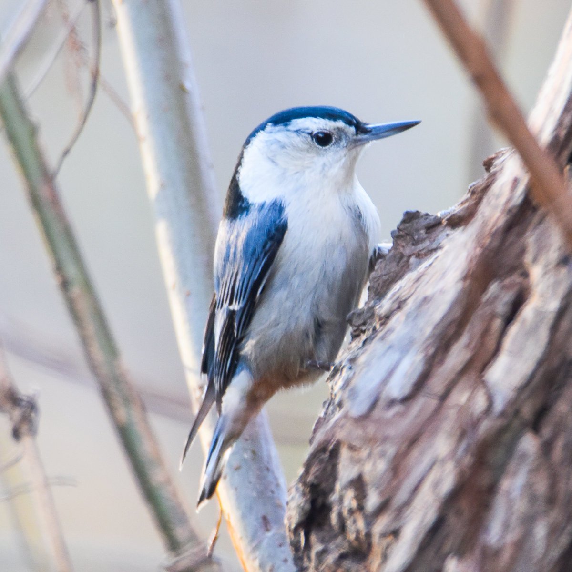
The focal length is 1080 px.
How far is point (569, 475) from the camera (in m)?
0.21
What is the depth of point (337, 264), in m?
0.31
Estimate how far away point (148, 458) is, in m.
0.30
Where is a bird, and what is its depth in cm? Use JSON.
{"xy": [283, 266], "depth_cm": 31.2}
